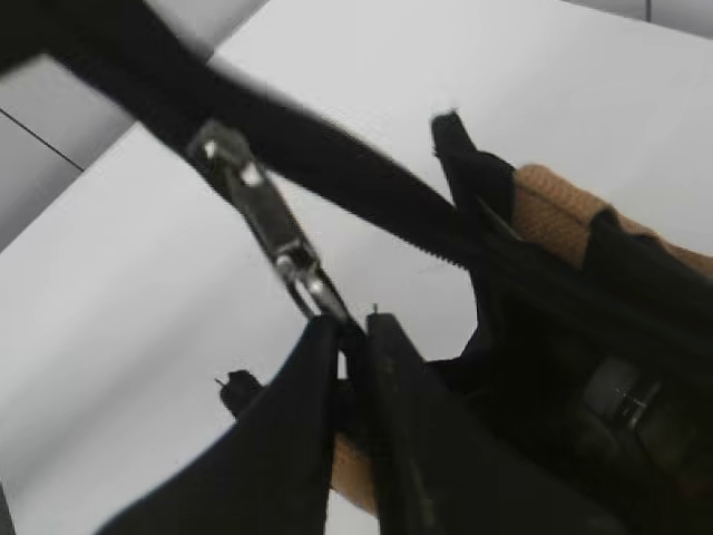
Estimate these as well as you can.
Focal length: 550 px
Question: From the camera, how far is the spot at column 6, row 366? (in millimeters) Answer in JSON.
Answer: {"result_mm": 501}

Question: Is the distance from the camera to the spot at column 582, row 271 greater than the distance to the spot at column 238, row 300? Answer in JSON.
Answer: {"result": false}

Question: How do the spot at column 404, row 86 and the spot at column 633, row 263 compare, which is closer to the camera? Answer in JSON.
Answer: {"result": "spot at column 633, row 263"}

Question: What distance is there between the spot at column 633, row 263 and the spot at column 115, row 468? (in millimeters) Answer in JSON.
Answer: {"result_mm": 384}

